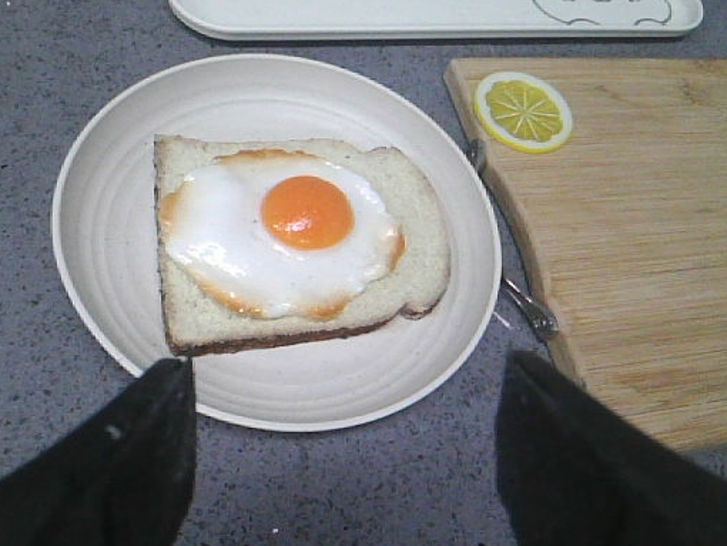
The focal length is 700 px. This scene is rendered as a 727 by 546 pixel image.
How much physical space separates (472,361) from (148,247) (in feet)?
0.51

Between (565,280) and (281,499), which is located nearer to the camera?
(281,499)

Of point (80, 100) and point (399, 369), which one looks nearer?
point (399, 369)

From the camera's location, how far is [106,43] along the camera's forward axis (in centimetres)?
37.0

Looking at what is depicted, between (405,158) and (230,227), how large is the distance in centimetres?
10.2

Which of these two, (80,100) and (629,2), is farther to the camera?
(629,2)

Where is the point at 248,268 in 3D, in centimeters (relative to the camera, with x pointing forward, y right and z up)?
(29.2, -4.8, 0.2)

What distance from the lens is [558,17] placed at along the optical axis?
18.76 inches

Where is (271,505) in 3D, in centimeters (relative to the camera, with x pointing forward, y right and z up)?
(27.1, -3.5, -8.8)

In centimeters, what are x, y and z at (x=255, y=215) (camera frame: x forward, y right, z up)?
(30.5, -4.7, 2.5)

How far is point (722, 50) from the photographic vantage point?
0.50 metres

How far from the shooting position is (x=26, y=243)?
30.0 cm

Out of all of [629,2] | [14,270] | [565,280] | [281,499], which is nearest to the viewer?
[281,499]

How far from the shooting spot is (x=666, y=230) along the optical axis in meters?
0.38

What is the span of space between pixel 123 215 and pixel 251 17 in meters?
0.16

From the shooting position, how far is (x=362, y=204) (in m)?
0.33

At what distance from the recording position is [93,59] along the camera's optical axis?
36.2 cm

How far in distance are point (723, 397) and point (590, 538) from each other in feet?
0.93

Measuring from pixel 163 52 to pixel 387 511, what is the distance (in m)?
0.26

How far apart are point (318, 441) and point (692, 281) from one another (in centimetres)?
21.1

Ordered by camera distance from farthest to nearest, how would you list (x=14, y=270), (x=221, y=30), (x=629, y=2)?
1. (x=629, y=2)
2. (x=221, y=30)
3. (x=14, y=270)

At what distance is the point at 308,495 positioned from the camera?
0.905 feet

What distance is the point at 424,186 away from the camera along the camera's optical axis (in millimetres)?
345
